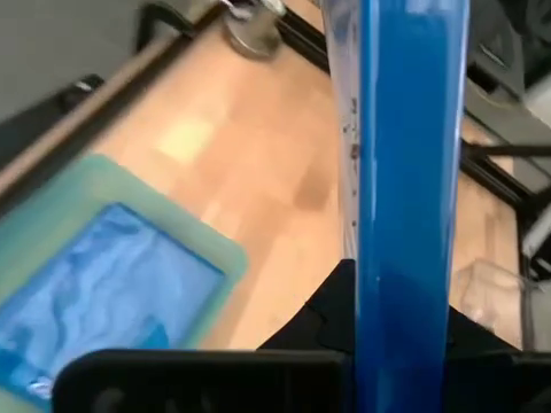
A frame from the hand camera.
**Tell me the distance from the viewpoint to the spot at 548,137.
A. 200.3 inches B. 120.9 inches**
B. 120.9 inches

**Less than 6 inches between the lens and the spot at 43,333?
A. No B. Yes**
A. No

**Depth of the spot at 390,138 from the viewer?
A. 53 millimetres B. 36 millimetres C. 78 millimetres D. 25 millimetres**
A. 53 millimetres

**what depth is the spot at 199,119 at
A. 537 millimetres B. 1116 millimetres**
A. 537 millimetres

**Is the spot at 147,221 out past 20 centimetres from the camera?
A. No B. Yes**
B. Yes

